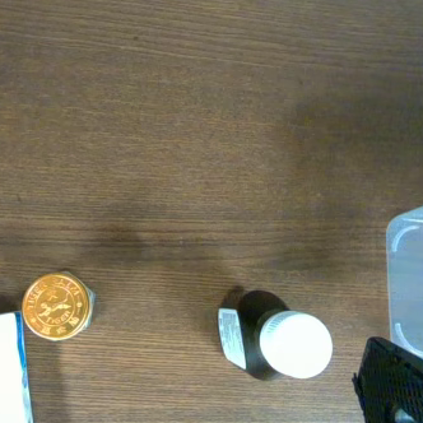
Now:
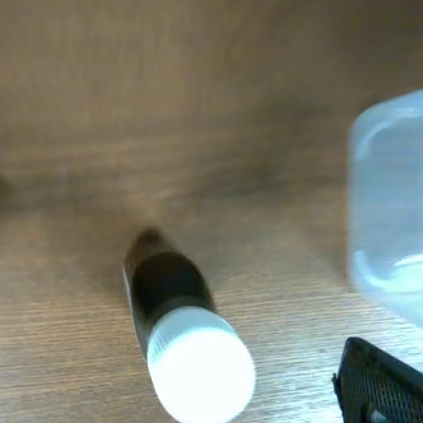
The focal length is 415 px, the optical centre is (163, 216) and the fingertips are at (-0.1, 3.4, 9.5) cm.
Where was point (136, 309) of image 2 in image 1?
[242, 326]
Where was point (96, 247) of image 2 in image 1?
[198, 296]
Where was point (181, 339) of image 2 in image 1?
[286, 321]
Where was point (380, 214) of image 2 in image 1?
[411, 295]
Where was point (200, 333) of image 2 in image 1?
[302, 318]
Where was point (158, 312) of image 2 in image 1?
[262, 319]
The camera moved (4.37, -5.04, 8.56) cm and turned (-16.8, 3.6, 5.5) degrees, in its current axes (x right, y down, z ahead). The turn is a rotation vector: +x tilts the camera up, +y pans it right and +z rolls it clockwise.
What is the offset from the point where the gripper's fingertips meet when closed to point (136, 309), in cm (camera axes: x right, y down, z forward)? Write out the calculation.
Match in image 1: (242, 326)
Lens distortion: small
Without the rotation = (242, 326) rotated by (16.8, -3.6, -5.5) degrees = (217, 195)
Parallax in y = 195 - 309 = -114 px
Pixels from centre = 195 - 216 = -21 px
Depth = (focal length · move down - pixels from centre · move ahead) / parallax = (415 · (-5.04) - (-21) · 8.56) / (-114) = (-2091.6 - (-179.76)) / (-114) = -1911.84 / (-114) = 16.8 cm
Right of the camera = (x - centre x) · depth / focal length = (136 - 163) · 16.8 / 415 = -1.1 cm
Down from the camera = (y - centre y) · depth / focal length = (309 - 216) · 16.8 / 415 = 3.8 cm
Offset = (right, down, depth) - fingertips = (-1.1, 3.8, 16.8) - (-0.1, 3.4, 9.5) = (-1.0, 0.4, 7.3) cm
Between the fingers? no
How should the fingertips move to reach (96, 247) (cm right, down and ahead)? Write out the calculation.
Match in image 1: (198, 296)
Lens distortion: small
Without the rotation = (198, 296) rotated by (16.8, -3.6, -5.5) degrees = (173, 171)
Parallax in x = 173 - 96 = 77 px
Pixels from centre = 173 - 163 = 10 px
Depth = (focal length · move right - pixels from centre · move ahead) / parallax = (415 · 4.37 - 10 · 8.56) / 77 = (1813.55 - 85.6) / 77 = 1727.95 / 77 = 22.4 cm
Right of the camera = (x - centre x) · depth / focal length = (96 - 163) · 22.4 / 415 = -3.6 cm
Down from the camera = (y - centre y) · depth / focal length = (247 - 216) · 22.4 / 415 = 1.7 cm
Offset = (right, down, depth) - fingertips = (-3.6, 1.7, 22.4) - (-0.1, 3.4, 9.5) = (-3.5, -1.7, 12.9) cm
Between the fingers? no
